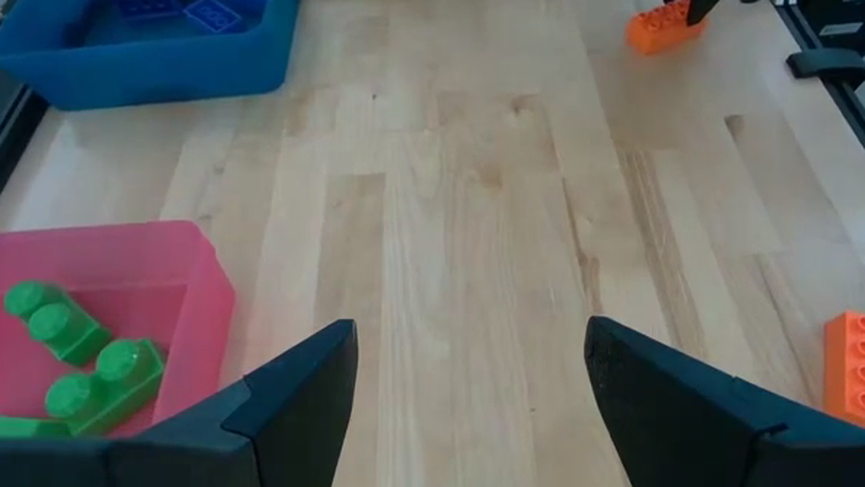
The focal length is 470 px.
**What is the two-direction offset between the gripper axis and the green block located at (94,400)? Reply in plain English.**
The sideways and vertical offset from the gripper's axis to the green block located at (94,400) is 21 centimetres left and 12 centimetres down.

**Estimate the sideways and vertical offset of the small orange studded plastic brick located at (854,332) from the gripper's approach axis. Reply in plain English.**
Move the gripper 24 centimetres right and 7 centimetres down.

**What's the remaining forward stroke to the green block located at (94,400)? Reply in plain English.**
Around 14 centimetres to go.

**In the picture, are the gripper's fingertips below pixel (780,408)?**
No.

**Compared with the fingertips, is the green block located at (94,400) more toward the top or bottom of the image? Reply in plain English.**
The green block located at (94,400) is nearer the bottom of the image than the fingertips.

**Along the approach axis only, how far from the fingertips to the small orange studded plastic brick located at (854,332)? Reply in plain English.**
About 15 centimetres, forward only.

